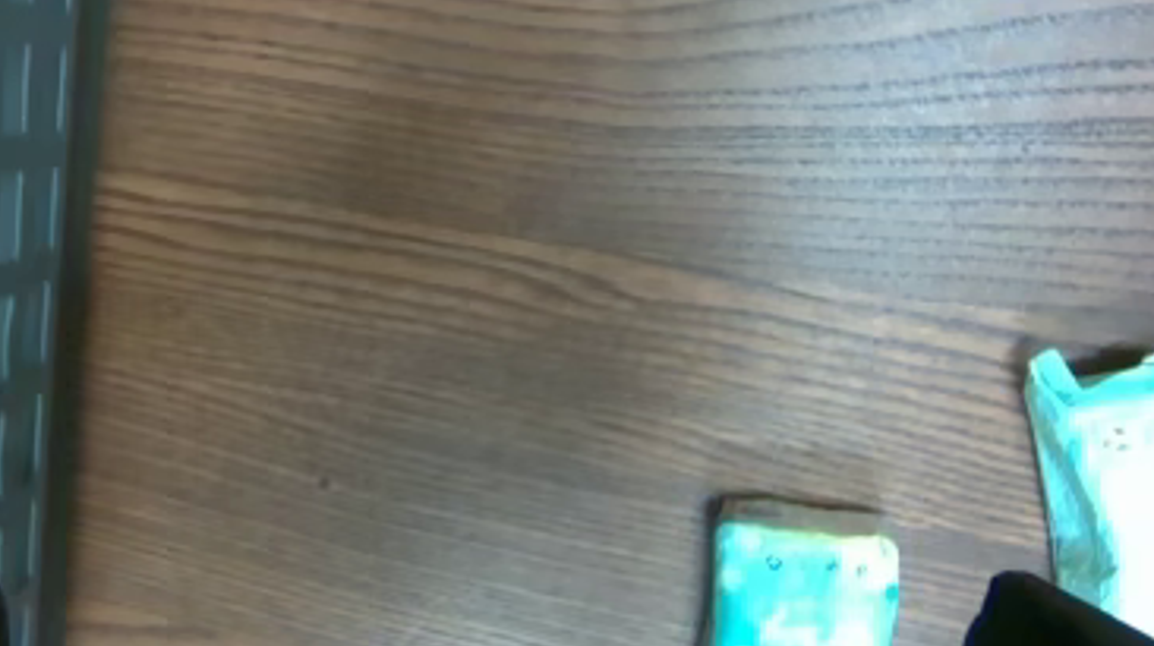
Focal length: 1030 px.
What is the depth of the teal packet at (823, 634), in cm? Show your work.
True span ≈ 5.2 cm
Edges: (711, 619), (889, 644)
Span in the image = √((889 − 711)² + (644 − 619)²) = 180 px
Depth = focal length × true span ÷ span in the image = 1030 × 5.2 ÷ 180 = 29.8 cm
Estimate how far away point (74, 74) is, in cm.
32.2
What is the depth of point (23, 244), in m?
0.30
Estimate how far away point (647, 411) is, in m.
0.34
